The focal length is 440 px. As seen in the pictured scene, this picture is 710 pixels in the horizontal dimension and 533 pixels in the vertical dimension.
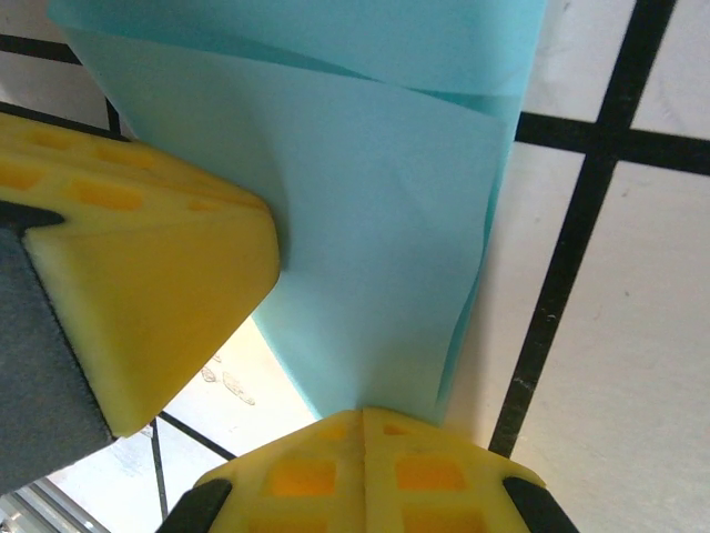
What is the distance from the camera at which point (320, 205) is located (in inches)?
3.02

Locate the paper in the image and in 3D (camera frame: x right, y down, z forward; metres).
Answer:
(377, 245), at (0.004, -0.004, 0.074)

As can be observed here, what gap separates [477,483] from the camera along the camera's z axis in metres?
0.062

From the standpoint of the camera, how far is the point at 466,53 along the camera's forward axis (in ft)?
0.188

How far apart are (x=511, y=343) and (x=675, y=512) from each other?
1.38 inches

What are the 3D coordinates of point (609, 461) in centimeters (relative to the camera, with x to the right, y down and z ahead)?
(4.1, 3.0, 6.9)

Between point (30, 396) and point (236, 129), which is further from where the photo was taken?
point (236, 129)

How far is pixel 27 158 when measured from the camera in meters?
0.066

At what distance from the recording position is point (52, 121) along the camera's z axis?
85mm

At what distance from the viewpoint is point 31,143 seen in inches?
2.95

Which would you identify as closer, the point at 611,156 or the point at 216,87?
the point at 611,156

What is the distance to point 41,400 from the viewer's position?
5.9 centimetres

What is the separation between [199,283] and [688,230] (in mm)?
68

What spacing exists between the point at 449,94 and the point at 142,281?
50 mm

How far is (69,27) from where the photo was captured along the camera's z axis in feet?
0.293

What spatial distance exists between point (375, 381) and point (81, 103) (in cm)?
9.5

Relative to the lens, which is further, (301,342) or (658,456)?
(301,342)

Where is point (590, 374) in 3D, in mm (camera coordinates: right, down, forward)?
(36, 16, 66)
